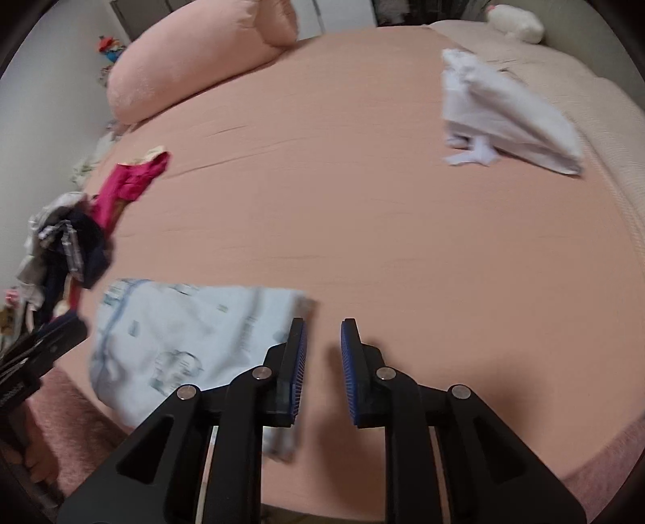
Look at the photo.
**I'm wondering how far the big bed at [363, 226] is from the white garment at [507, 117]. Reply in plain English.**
Straight line: 7.6 inches.

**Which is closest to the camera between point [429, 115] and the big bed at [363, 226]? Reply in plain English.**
Looks like the big bed at [363, 226].

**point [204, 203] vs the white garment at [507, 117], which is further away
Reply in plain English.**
Point [204, 203], by depth.

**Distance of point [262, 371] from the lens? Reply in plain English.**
That's 3.0 inches.

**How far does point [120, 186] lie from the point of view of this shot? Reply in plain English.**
It's about 13.5 inches away.

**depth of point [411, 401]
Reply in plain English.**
Point [411, 401] sits about 2.4 inches away.

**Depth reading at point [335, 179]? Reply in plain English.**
Around 9.5 inches.

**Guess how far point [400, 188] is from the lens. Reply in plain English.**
Its depth is about 8.4 inches.

